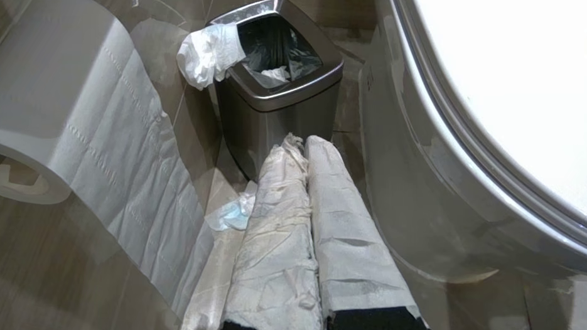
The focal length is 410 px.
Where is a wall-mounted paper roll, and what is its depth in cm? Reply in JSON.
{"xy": [59, 106], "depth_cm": 18.6}
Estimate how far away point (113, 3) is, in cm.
40.1
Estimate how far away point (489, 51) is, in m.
0.416
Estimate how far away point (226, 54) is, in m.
0.634
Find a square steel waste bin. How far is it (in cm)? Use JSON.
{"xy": [269, 108], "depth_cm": 63.5}
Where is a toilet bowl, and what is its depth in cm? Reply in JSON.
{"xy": [511, 76], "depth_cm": 39.6}
